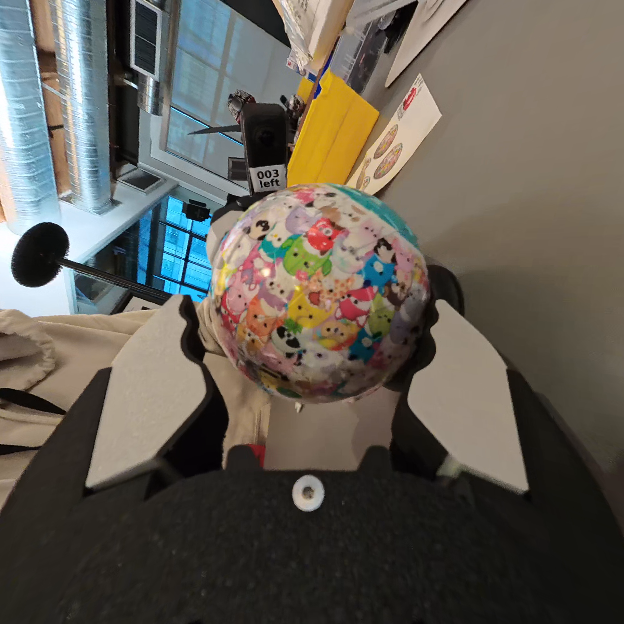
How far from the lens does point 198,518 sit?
0.04m

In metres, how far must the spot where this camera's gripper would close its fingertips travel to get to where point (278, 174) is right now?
0.21

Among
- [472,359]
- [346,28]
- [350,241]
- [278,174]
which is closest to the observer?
[472,359]

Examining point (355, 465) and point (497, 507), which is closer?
point (497, 507)

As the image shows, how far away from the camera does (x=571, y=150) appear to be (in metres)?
0.12

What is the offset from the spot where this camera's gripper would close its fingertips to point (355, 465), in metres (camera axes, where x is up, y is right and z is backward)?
(-0.120, 0.032, -0.045)

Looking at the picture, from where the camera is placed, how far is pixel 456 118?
0.22 metres

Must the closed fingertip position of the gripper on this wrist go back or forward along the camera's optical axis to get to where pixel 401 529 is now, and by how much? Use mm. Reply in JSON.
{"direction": "back", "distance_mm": 98}

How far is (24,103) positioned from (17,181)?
25.90 inches

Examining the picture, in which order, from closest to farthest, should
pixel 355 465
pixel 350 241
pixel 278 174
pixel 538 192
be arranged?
pixel 350 241, pixel 538 192, pixel 355 465, pixel 278 174

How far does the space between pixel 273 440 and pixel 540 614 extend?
1.215ft

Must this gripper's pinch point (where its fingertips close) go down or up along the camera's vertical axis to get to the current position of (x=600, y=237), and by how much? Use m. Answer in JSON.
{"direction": "up", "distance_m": 0.018}

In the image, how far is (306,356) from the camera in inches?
4.22

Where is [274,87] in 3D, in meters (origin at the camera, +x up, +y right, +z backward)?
(3.532, -0.595, -4.115)

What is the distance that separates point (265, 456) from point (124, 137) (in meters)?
5.64

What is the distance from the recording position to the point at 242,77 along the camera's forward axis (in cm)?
405.1

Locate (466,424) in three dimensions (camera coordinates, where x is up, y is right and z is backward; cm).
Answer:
(-2.8, 3.9, -6.5)

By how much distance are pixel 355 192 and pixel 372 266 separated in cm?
4.3

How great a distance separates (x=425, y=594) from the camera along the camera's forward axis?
1.51 inches

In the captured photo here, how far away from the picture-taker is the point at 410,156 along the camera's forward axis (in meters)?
0.27

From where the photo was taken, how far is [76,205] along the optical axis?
130.00 inches

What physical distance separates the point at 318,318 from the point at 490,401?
60mm

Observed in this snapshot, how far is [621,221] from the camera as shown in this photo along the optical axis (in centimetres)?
9.6

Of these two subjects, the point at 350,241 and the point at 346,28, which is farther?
the point at 346,28

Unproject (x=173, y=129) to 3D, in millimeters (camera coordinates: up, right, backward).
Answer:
(3172, -2399, -4543)

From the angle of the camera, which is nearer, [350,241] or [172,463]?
[172,463]

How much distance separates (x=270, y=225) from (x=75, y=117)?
4024 millimetres
